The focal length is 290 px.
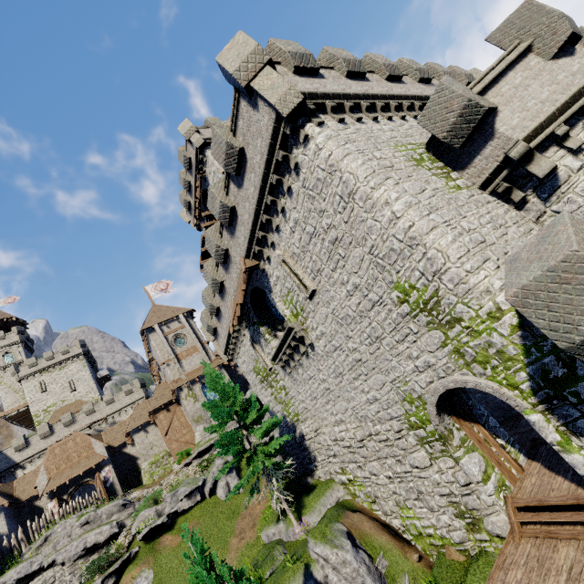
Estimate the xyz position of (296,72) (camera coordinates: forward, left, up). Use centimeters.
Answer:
(1112, -16, 836)

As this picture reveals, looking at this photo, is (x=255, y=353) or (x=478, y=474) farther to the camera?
(x=255, y=353)

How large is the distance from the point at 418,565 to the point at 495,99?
1676 centimetres

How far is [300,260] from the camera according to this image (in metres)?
12.7

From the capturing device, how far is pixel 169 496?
73.5 feet

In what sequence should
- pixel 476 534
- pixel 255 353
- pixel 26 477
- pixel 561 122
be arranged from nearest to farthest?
pixel 561 122 → pixel 476 534 → pixel 255 353 → pixel 26 477

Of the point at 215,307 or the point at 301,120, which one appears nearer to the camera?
the point at 301,120

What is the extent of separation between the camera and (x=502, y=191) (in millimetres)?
9945

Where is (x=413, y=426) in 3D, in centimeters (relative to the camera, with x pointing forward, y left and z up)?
(1102, -460, -508)

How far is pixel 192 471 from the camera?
29.5m

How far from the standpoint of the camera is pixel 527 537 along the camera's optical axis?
8.14 m

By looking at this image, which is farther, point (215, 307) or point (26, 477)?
point (26, 477)

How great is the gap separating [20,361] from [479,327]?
76165 millimetres

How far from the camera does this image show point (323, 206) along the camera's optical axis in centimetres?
1055

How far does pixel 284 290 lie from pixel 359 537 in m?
10.9

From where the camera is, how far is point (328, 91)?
35.4ft

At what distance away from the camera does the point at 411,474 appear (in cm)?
1143

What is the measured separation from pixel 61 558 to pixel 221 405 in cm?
1997

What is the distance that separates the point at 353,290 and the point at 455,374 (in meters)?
4.22

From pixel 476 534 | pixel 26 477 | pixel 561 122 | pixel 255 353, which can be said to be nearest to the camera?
pixel 561 122

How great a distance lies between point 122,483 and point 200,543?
35.6m

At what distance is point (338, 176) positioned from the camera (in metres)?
9.55

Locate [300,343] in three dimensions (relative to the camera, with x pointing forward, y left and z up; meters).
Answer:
(15.01, -0.45, -2.65)
